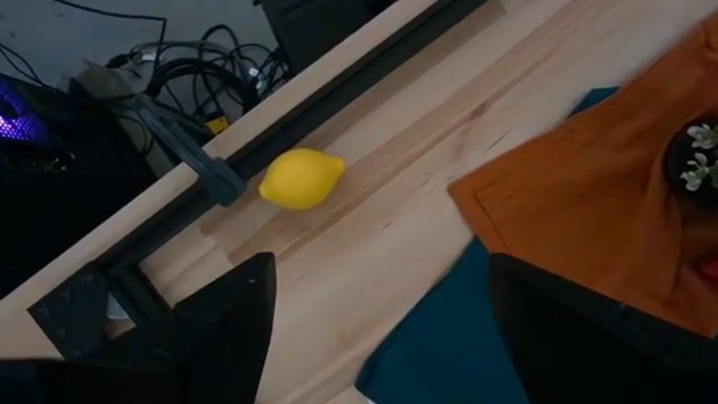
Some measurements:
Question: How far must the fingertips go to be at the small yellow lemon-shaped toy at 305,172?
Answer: approx. 197 millimetres

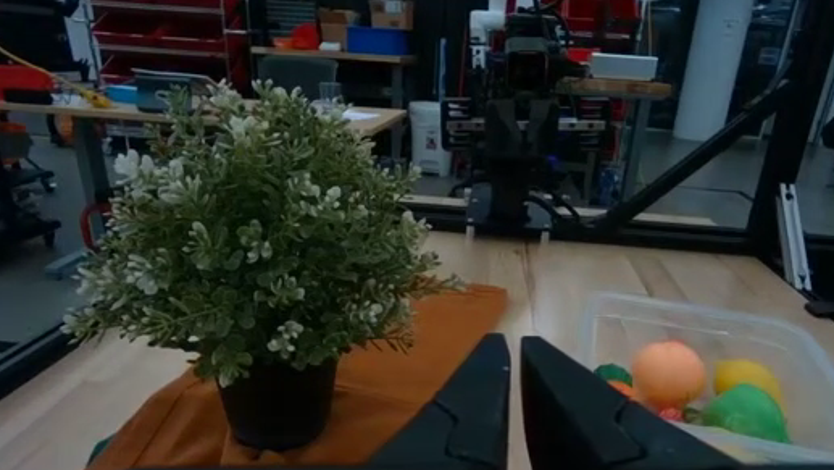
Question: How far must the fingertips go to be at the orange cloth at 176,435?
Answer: approx. 318 millimetres

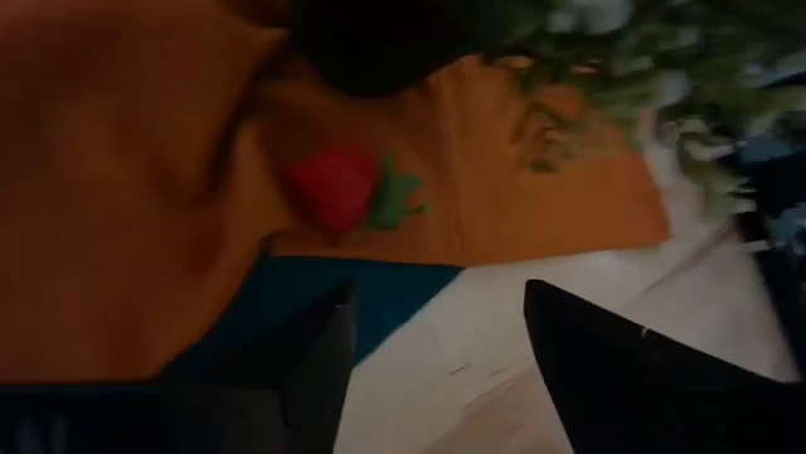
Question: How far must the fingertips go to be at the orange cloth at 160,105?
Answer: approx. 103 millimetres

